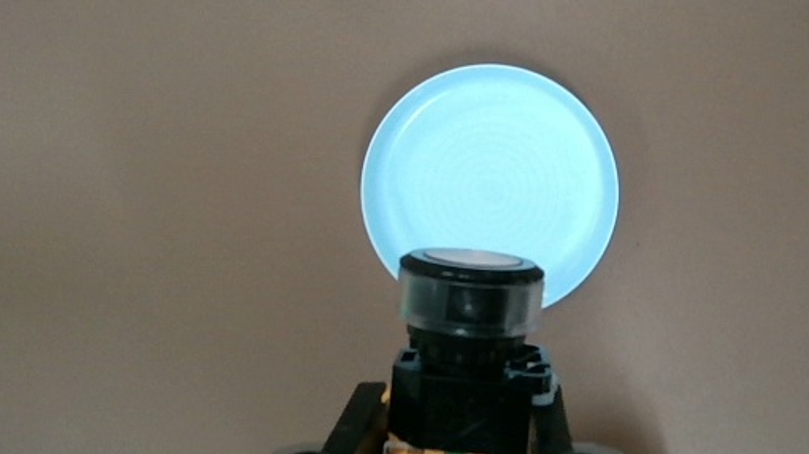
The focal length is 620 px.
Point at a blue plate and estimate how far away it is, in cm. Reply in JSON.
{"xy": [487, 159], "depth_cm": 45.1}
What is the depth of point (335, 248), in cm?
47.2
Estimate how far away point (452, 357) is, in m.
0.144
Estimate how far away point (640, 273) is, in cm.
46.9
